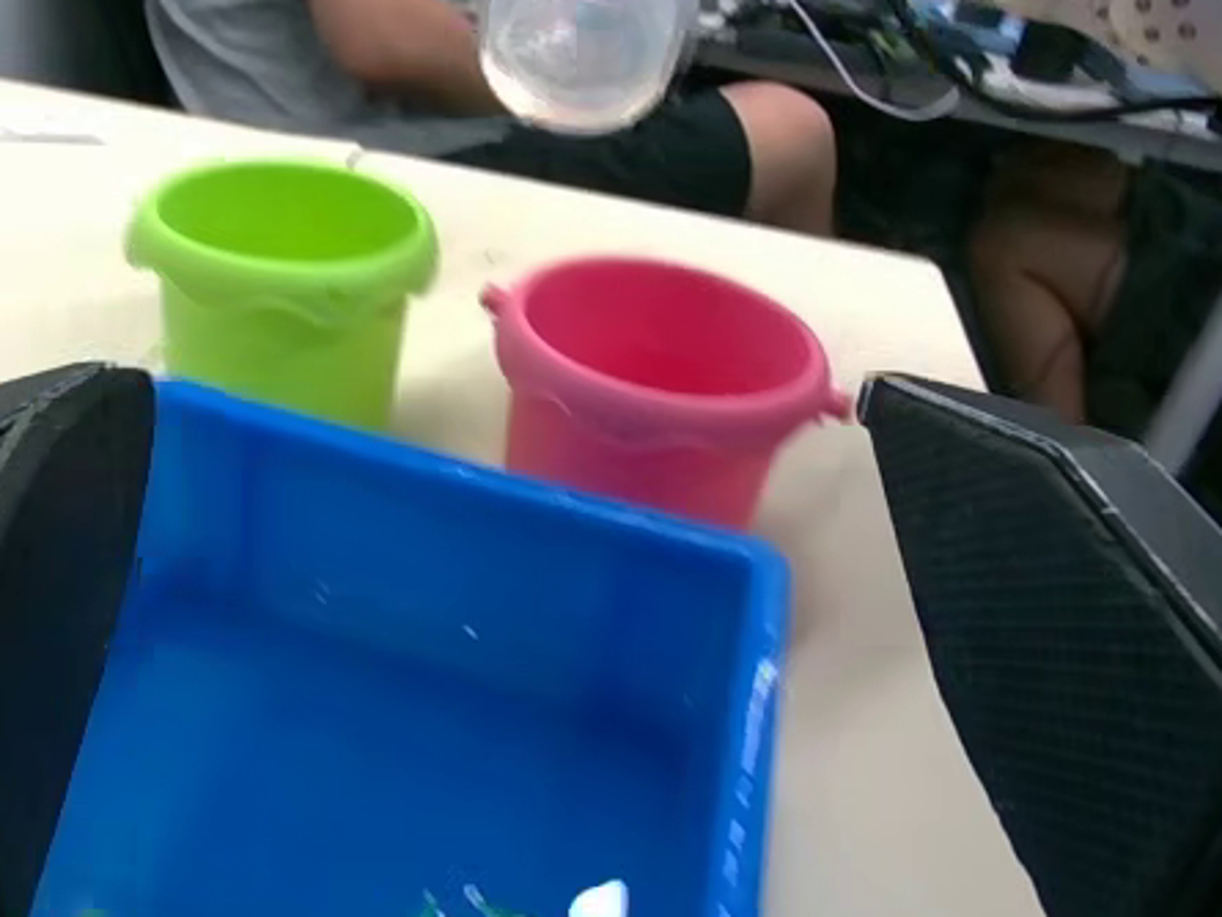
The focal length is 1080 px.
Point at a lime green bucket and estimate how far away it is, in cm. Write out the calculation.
Location: (289, 267)
Edge pixels: (131, 231), (401, 315)
Size in pixels = sqrt((401 - 131)^2 + (315 - 231)^2) = 283 px
Physical size: about 10.2 cm
Depth = focal length * physical size / size in pixels = 1080 * 10.2 / 283 = 38.9 cm
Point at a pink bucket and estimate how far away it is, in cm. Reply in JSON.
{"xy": [723, 363], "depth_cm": 42.4}
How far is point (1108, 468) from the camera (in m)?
0.073
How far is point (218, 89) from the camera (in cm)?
101.9
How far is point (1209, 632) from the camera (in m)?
0.060
